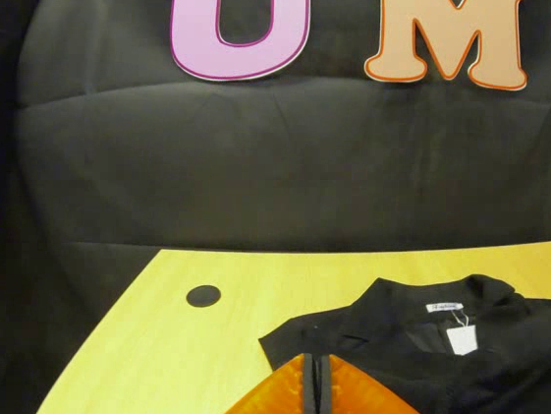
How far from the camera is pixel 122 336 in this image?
1.150 ft

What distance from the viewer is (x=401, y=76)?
0.441m

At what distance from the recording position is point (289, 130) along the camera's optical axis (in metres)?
0.510

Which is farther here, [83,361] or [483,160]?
[483,160]

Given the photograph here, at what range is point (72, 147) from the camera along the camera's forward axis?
0.562 metres

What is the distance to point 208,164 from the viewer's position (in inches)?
21.63

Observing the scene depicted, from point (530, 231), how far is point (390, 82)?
0.488 meters

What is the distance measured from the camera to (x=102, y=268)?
26.44 inches

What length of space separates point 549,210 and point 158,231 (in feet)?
2.778

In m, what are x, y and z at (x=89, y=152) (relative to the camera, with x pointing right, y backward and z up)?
(-0.396, -0.564, 0.126)

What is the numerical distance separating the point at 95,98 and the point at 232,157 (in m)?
0.336

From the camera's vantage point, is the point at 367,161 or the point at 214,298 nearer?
the point at 214,298

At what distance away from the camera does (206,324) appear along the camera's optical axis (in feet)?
1.254

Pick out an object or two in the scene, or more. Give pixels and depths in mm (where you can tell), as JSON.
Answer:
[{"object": "black garment", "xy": [477, 362]}, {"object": "yellow table", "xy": [153, 371], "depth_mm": 294}]

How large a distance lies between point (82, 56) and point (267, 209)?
1.845 ft

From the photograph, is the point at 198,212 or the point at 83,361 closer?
the point at 83,361

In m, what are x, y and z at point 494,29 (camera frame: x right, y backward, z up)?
(0.376, -0.365, 0.372)

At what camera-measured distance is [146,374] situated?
288 millimetres
